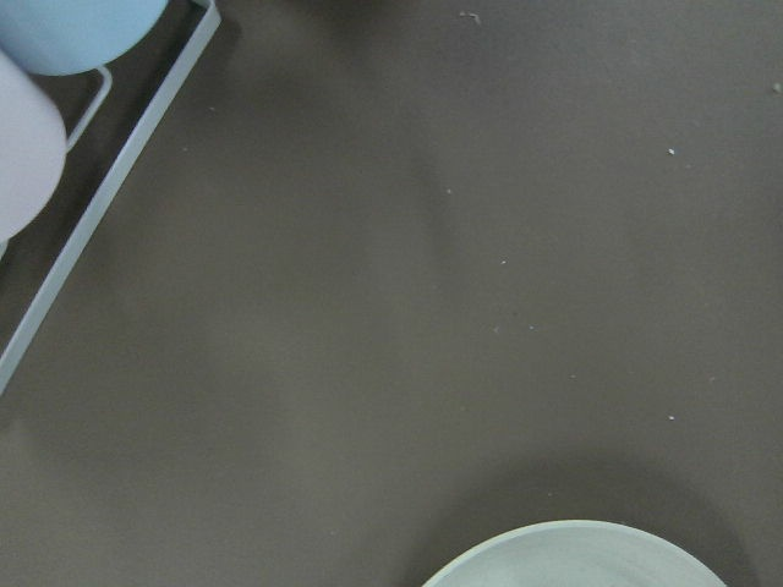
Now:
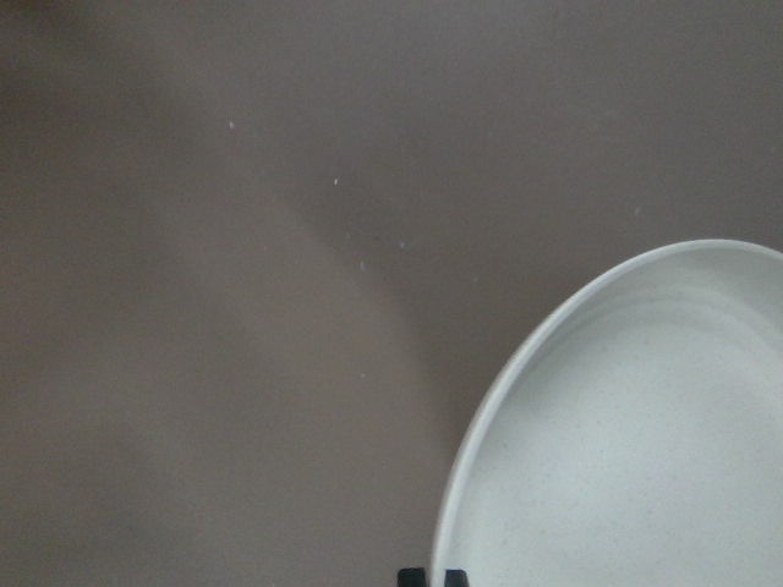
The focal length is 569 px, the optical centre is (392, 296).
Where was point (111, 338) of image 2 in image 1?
[281, 309]
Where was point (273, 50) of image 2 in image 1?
[481, 155]
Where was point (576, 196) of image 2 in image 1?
[654, 350]
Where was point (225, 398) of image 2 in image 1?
[342, 387]
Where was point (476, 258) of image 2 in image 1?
[563, 364]
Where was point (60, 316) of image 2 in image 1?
[252, 278]
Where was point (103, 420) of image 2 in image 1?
[249, 365]
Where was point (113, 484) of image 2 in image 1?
[236, 415]
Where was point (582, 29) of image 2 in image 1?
[708, 232]
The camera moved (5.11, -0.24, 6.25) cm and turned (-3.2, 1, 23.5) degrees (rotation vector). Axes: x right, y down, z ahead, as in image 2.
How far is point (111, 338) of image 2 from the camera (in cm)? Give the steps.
In image 1: (281, 309)
Lens distortion: small
Corrected for the turn = (281, 309) rotated by (3.2, -1, -23.5) degrees = (279, 323)
Disparity in x = 279 − 111 = 168 px
Pixels from centre = 279 − 392 = -113 px
Depth = (focal length × move right − pixels from centre × move ahead) ÷ disparity = (569 × 5.11 − (-113) × 6.25) ÷ 168 = (2907.59 − (-706.25)) ÷ 168 = 3613.84 ÷ 168 = 21.5 cm
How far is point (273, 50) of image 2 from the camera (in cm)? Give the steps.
In image 1: (481, 155)
Lens distortion: small
Corrected for the turn = (481, 155) rotated by (3.2, -1, -23.5) degrees = (402, 100)
Disparity in x = 402 − 273 = 129 px
Pixels from centre = 402 − 392 = 10 px
Depth = (focal length × move right − pixels from centre × move ahead) ÷ disparity = (569 × 5.11 − 10 × 6.25) ÷ 129 = (2907.59 − 62.5) ÷ 129 = 2845.09 ÷ 129 = 22.1 cm
